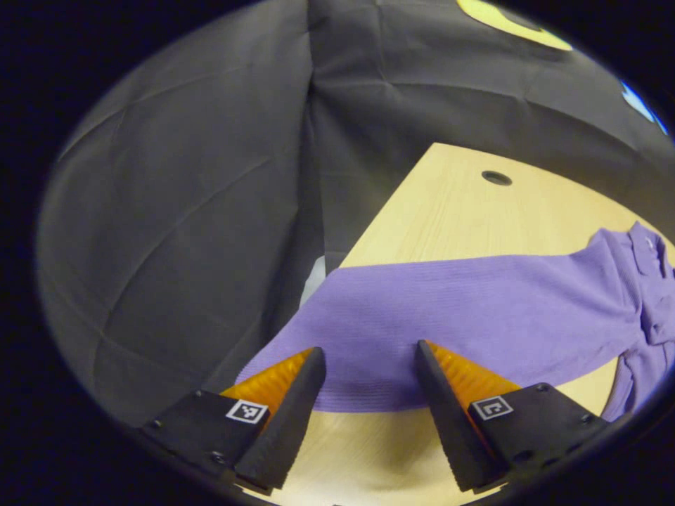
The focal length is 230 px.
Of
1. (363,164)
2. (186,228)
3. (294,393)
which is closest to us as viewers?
(294,393)

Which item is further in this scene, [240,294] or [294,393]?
[240,294]

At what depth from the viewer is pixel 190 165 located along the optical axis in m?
0.393

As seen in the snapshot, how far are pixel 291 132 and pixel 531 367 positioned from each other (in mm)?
779

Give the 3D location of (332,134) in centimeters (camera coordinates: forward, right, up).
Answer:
(65.2, -2.9, 44.5)

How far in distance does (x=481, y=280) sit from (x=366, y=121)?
613mm

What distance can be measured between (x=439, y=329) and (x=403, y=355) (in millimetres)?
35

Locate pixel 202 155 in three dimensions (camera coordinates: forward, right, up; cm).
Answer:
(40.9, -32.2, 25.4)

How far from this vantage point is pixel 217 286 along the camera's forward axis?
546mm

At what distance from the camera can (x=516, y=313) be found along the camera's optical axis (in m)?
0.136

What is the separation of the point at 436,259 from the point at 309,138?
2.202ft

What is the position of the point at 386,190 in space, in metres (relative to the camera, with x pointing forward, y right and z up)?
(0.695, 0.154, 0.235)

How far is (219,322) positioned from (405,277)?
590 mm

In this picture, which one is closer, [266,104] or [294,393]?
[294,393]

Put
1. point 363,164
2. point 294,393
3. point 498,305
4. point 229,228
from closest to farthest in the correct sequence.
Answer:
1. point 294,393
2. point 498,305
3. point 229,228
4. point 363,164

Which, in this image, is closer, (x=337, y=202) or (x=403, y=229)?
(x=403, y=229)

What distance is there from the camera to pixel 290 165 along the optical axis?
0.657m

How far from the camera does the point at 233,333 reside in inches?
24.06

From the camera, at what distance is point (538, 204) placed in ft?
0.815

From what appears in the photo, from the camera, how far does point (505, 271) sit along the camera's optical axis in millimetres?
168

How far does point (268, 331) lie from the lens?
769 millimetres

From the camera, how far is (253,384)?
0.293ft

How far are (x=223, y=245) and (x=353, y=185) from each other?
0.481 m
